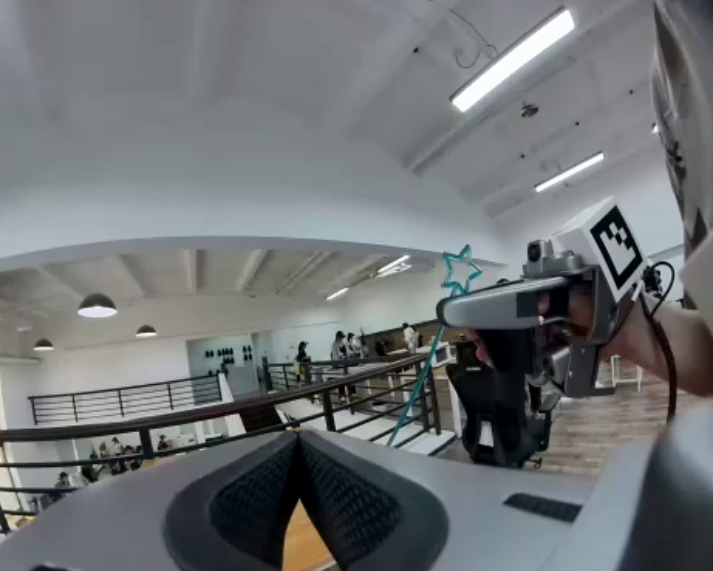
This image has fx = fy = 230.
Q1. What's the range from the camera to the spot at (90,379), in meters?
A1. 3.25

Q2. What distance is the spot at (217,291) from the camera at, in meters?
A2. 6.01

Q3. What distance separates the spot at (153,232) from the camera, in meters?
A3. 1.16

Q4. depth of the spot at (138,271)
I need it in meters.
A4. 3.77

Q5. please estimate depth for the spot at (139,180)
I need it in meters.
A5. 1.19

